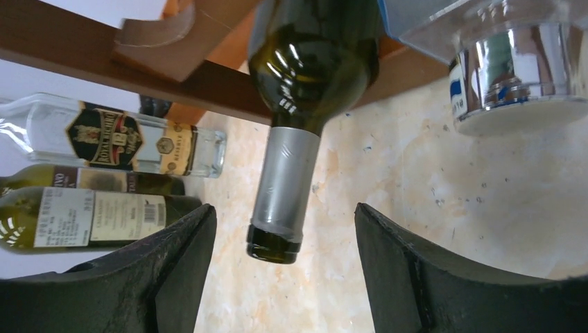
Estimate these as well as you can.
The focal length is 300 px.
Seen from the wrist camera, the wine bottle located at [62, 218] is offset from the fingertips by 9.5 in to the left.
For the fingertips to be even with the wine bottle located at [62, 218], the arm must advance 3.2 in.
